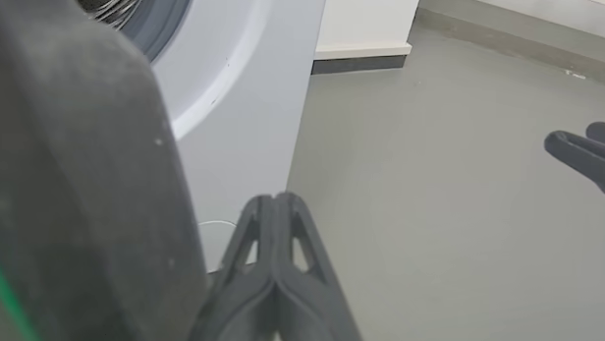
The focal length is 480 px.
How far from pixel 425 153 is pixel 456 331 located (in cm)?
46.6

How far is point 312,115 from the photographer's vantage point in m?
1.139

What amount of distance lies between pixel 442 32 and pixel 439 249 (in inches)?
42.00

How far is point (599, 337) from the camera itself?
30.53 inches

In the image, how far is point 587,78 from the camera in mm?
1610

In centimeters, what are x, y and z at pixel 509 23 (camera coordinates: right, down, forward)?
(76.2, -54.7, 179.6)

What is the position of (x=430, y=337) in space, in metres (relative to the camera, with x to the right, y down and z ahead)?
(0.192, 0.253, 0.728)

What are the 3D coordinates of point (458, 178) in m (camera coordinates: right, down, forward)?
(0.336, 0.018, 1.055)

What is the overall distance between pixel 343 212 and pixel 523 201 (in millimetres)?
411

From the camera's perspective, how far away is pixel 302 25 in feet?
1.639

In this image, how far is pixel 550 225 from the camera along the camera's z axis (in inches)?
38.63

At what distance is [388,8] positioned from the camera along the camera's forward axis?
4.246ft

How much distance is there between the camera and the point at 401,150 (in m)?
1.099

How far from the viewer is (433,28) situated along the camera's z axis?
67.60 inches

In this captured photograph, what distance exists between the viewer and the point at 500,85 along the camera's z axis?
1448mm
